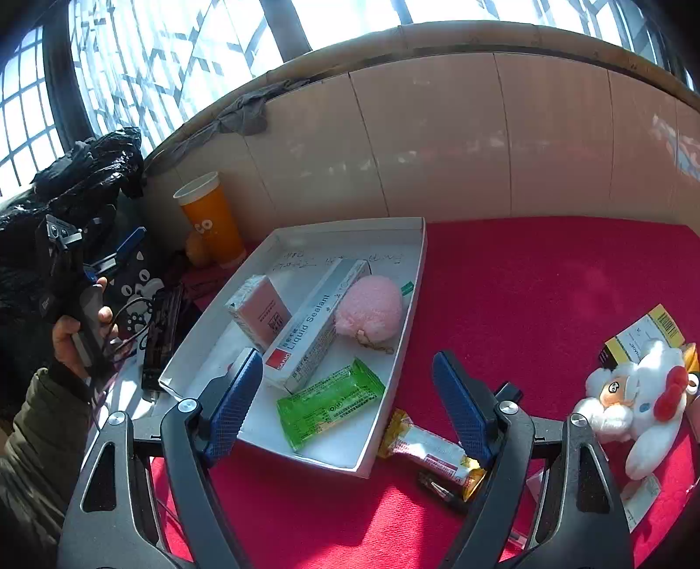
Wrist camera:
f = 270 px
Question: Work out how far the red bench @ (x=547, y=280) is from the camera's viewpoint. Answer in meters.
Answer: 0.243 m

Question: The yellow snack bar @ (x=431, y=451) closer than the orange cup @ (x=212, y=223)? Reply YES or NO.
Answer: YES

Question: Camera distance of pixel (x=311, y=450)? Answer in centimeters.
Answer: 19.1 cm

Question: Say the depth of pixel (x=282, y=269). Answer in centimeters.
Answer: 40.8 cm

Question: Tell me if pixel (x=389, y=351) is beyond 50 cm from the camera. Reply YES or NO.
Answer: NO

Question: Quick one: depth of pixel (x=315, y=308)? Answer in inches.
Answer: 10.9 in

